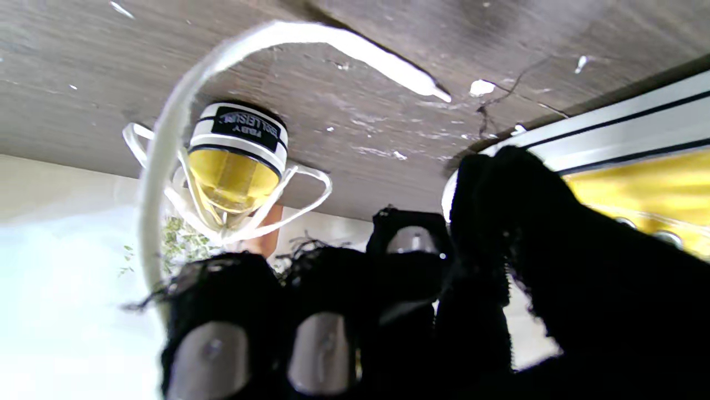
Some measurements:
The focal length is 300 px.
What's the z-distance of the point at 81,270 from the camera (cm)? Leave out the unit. 43.9
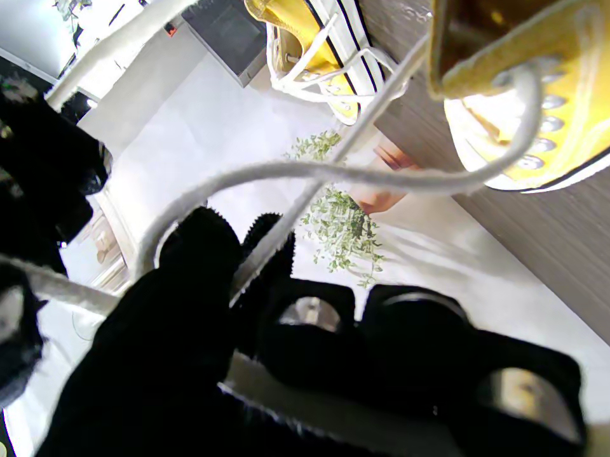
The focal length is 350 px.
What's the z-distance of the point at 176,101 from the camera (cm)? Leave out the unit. 73.9
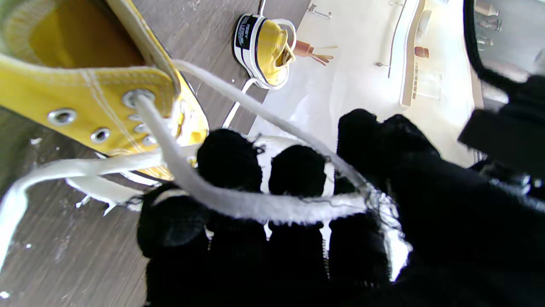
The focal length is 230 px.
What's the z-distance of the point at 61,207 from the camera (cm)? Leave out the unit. 14.9
